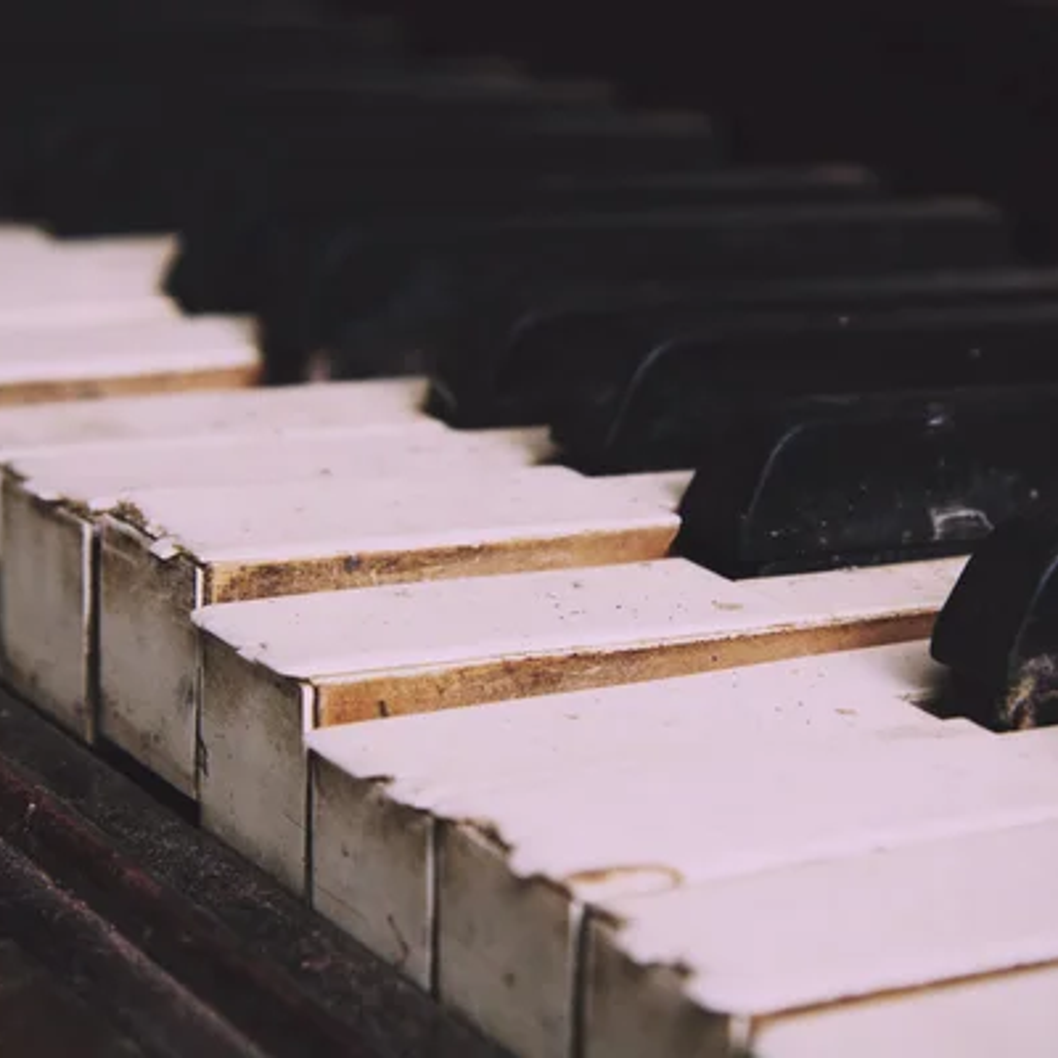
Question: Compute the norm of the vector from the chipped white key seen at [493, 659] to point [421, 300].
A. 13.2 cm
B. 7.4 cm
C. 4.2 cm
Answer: A

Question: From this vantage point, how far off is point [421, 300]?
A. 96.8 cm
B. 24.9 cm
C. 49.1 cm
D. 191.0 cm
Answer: C

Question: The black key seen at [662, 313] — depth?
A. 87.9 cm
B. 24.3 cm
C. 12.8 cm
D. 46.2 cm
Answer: D

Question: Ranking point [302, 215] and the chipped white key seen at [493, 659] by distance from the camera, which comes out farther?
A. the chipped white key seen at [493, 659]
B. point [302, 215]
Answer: B

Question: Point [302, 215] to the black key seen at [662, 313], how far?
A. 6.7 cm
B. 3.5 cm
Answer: A

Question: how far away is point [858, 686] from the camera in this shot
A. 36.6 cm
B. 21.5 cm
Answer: A

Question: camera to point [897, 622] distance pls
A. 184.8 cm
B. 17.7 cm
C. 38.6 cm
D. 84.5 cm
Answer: C

